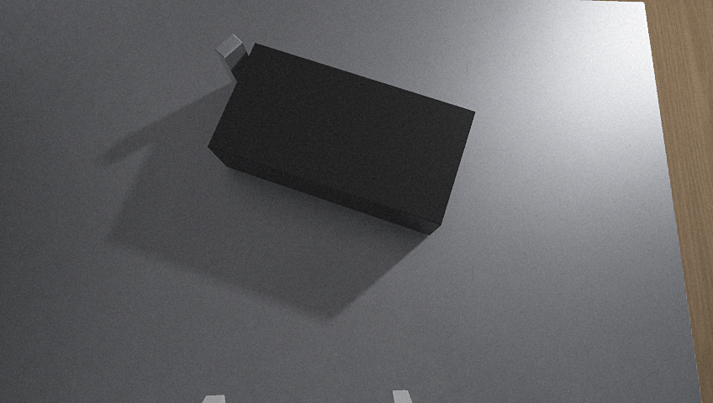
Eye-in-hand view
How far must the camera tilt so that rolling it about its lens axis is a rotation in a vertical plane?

77°.

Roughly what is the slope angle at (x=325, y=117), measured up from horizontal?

0°.

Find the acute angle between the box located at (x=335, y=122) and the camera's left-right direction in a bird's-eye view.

19°.

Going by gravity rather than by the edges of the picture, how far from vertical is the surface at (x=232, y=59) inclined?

0°.

